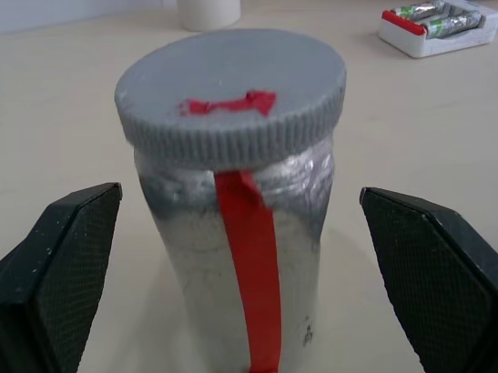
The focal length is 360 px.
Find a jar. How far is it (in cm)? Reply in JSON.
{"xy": [230, 112], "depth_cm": 6.4}
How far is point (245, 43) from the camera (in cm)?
8.8
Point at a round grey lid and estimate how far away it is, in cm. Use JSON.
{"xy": [216, 66], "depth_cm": 8.0}
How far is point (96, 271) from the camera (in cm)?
8.1
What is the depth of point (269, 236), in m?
0.076
